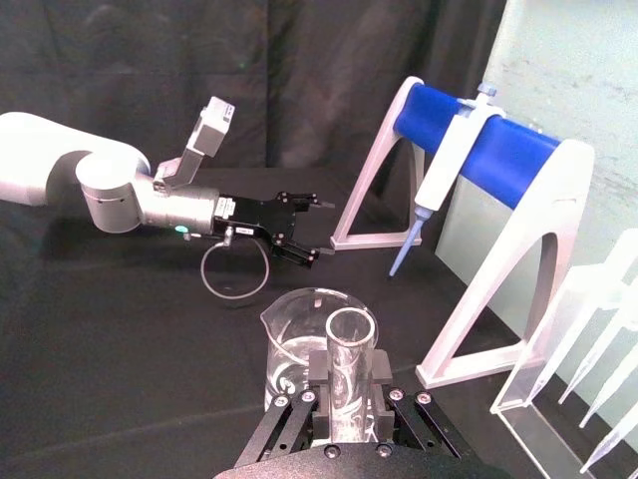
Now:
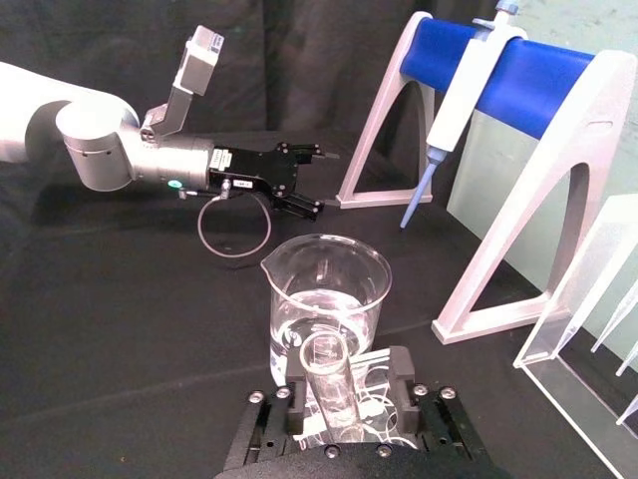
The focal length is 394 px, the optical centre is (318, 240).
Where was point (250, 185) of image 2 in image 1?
[251, 232]
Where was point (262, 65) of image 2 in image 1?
[265, 107]
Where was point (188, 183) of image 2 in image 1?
[194, 229]
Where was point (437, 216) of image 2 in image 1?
[426, 259]
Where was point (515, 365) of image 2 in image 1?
[492, 411]
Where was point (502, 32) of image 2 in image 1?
[483, 111]
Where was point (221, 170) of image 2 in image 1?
[225, 218]
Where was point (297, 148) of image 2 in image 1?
[296, 197]
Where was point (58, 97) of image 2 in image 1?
[78, 147]
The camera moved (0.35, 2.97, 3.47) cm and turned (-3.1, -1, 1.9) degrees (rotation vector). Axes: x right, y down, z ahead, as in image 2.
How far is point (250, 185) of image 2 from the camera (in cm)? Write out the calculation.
Match in image 1: (251, 232)
Lens distortion: small
Corrected for the turn = (251, 232) rotated by (3.1, 1, -1.9) degrees = (257, 213)
Disparity in y = 213 − 185 = 28 px
Pixels from centre = 213 − 240 = -27 px
Depth = (focal length × move down − pixels from centre × move ahead) / disparity = (394 × 2.97 − (-27) × 3.47) / 28 = (1170.18 − (-93.69)) / 28 = 1263.87 / 28 = 45.1 cm
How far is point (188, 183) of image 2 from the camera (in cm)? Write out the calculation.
Match in image 1: (194, 229)
Lens distortion: small
Corrected for the turn = (194, 229) rotated by (3.1, 1, -1.9) degrees = (201, 212)
Disparity in y = 212 − 183 = 29 px
Pixels from centre = 212 − 240 = -28 px
Depth = (focal length × move down − pixels from centre × move ahead) / disparity = (394 × 2.97 − (-28) × 3.47) / 29 = (1170.18 − (-97.16)) / 29 = 1267.34 / 29 = 43.7 cm
